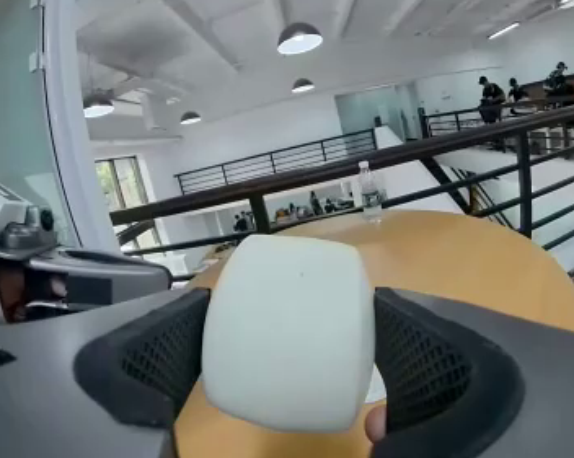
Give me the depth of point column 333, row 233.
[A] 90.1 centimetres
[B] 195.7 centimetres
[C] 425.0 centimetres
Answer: A
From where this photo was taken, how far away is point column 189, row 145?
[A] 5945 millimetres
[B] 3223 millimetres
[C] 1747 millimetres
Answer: A
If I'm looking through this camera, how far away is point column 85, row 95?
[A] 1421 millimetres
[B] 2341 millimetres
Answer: B
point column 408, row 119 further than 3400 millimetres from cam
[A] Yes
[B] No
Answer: A
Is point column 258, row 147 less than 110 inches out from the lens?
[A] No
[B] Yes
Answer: A
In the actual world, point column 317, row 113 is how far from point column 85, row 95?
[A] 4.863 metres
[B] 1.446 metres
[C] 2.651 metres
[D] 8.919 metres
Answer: A
